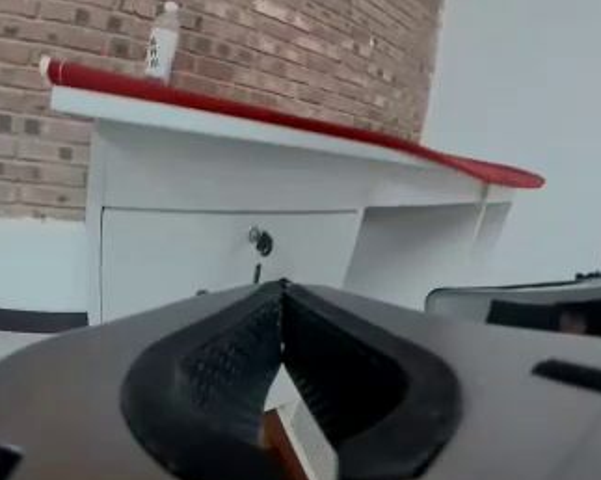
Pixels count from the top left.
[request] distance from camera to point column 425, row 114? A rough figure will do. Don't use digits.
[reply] one hundred thirty-two centimetres
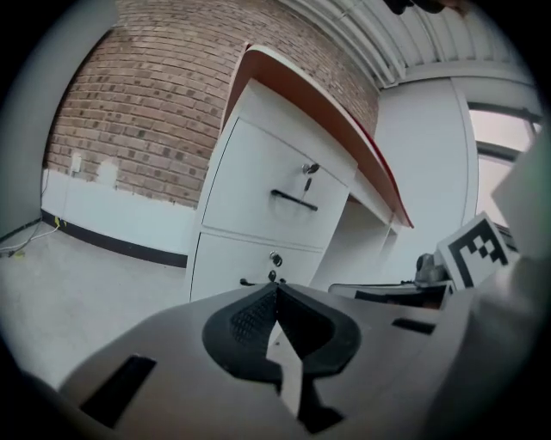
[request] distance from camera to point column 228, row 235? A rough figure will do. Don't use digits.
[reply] twenty-one centimetres
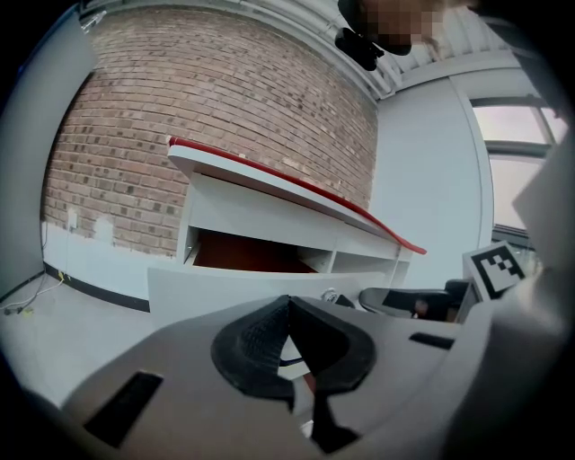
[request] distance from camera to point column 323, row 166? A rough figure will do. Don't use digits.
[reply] ninety-seven centimetres
